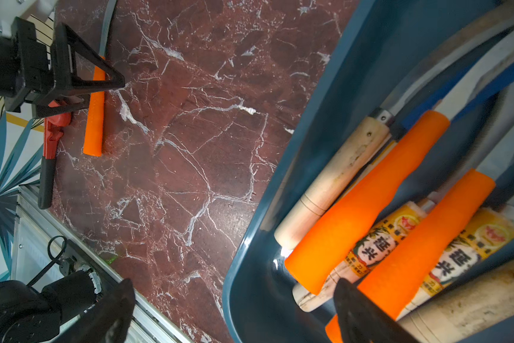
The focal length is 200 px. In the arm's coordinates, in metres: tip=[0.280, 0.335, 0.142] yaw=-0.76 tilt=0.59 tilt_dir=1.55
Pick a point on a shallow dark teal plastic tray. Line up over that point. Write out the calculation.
Shallow dark teal plastic tray: at (392, 32)
Where the gripper would land: (279, 226)
Error right in the image ≈ 0.085 m
Error up in the image ≈ 0.151 m
Image right, in the arm's axes = (cos(yaw), sin(yaw)) = (cos(-0.76), sin(-0.76)) = (0.725, -0.689)
Image up, in the arm's axes = (-sin(yaw), cos(yaw)) = (0.689, 0.725)
Move = error right × image right + error up × image up = 0.085 × (0.725, -0.689) + 0.151 × (0.689, 0.725) = (0.166, 0.051) m
Goal = tip + move = (0.280, 0.335) + (0.166, 0.051) = (0.446, 0.386) m
Distance to move = √(0.166² + 0.051²) = 0.174 m
Lined up before moving (within 0.02 m)? 0.174 ≥ 0.02, so no
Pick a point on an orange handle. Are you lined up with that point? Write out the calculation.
Orange handle: at (345, 223)
Where the gripper would land: (279, 226)
Error right in the image ≈ 0.053 m
Error up in the image ≈ 0.016 m
Image right, in the arm's axes = (cos(yaw), sin(yaw)) = (cos(-0.76), sin(-0.76)) = (0.725, -0.689)
Image up, in the arm's axes = (-sin(yaw), cos(yaw)) = (0.689, 0.725)
Move = error right × image right + error up × image up = 0.053 × (0.725, -0.689) + 0.016 × (0.689, 0.725) = (0.049, -0.025) m
Goal = tip + move = (0.280, 0.335) + (0.049, -0.025) = (0.329, 0.310) m
Distance to move = √(0.049² + (-0.025)²) = 0.055 m
Lined up (within 0.02 m)? 0.055 ≥ 0.02, so no
